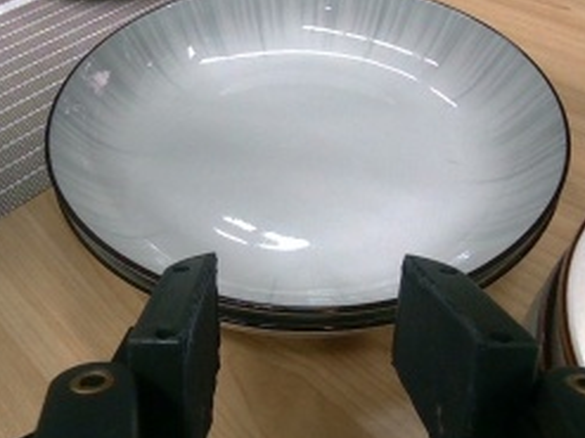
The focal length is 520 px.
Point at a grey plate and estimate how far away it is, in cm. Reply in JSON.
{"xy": [306, 133], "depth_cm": 21.6}
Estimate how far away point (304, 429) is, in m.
0.152
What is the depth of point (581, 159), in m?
0.215
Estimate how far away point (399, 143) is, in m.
0.208
